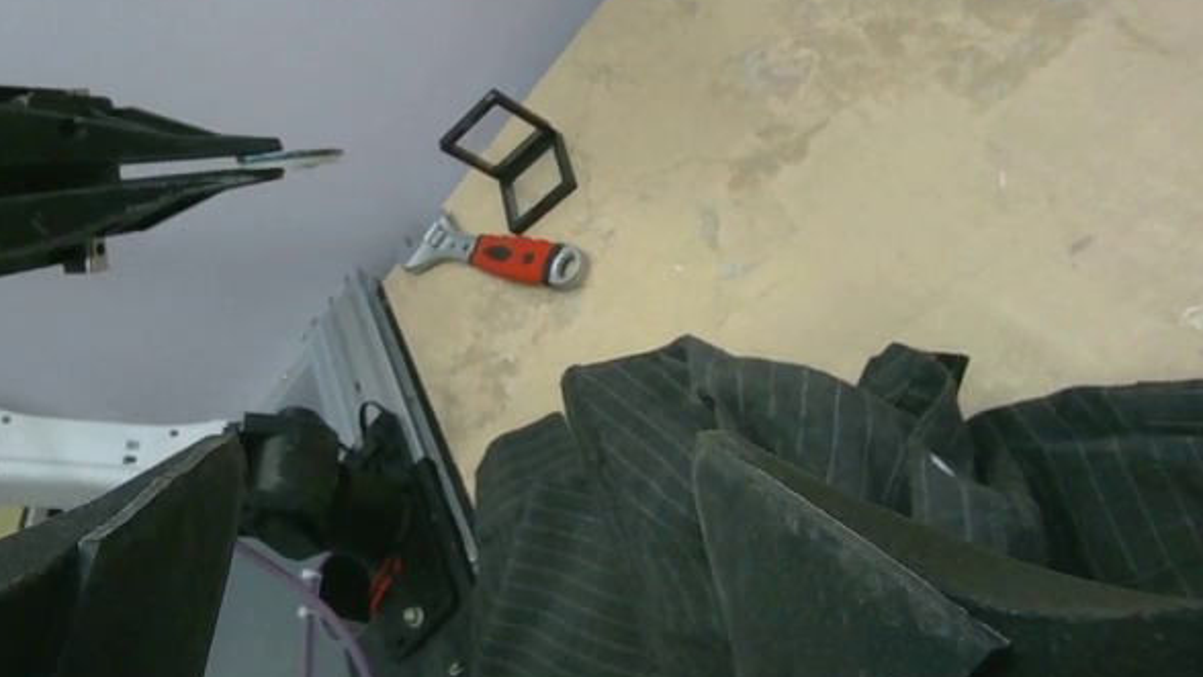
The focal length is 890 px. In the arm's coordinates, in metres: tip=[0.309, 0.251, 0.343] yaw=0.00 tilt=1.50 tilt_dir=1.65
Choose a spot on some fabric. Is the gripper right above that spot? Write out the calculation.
Fabric: pixel (1150, 489)
Where the gripper would land: below the image
Error right in the image ≈ 0.050 m
Error up in the image ≈ 0.070 m
Image right, in the arm's axes = (cos(yaw), sin(yaw)) = (cos(0.00), sin(0.00)) = (1.000, 0.000)
Image up, in the arm's axes = (-sin(yaw), cos(yaw)) = (0.000, 1.000)
Move = error right × image right + error up × image up = 0.050 × (1.000, 0.000) + 0.070 × (0.000, 1.000) = (0.050, 0.070) m
New position = tip + move = (0.309, 0.251) + (0.050, 0.070) = (0.359, 0.321) m
Length of the move = √(0.050² + 0.070²) = 0.086 m
Lined up (within 0.02 m)? 0.086 ≥ 0.02, so no
